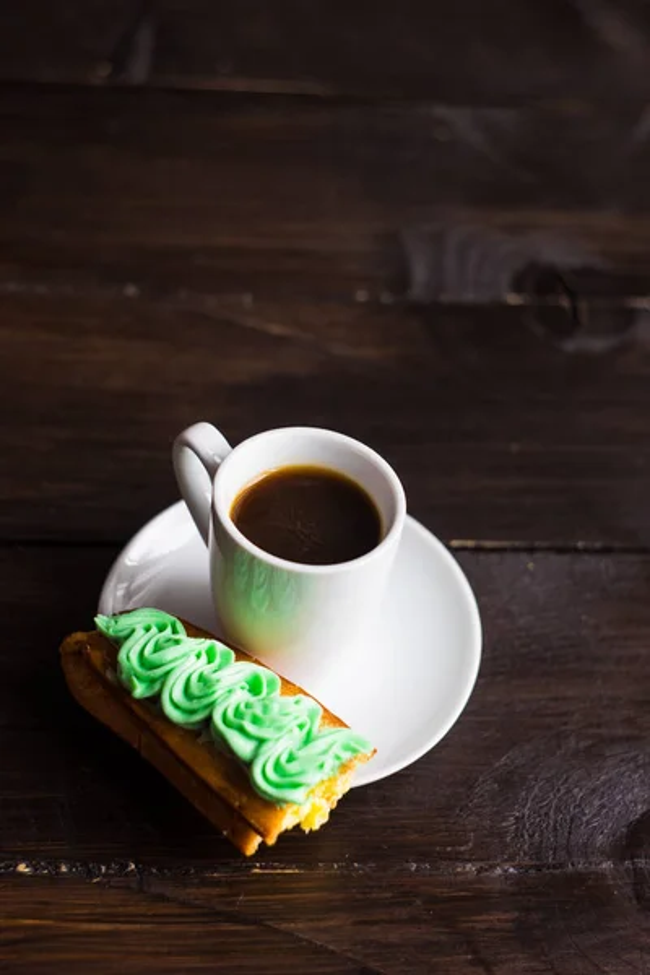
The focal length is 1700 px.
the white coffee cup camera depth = 52.6 cm
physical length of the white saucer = 12.8 cm
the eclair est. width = 4.5 cm
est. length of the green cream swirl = 8.7 cm
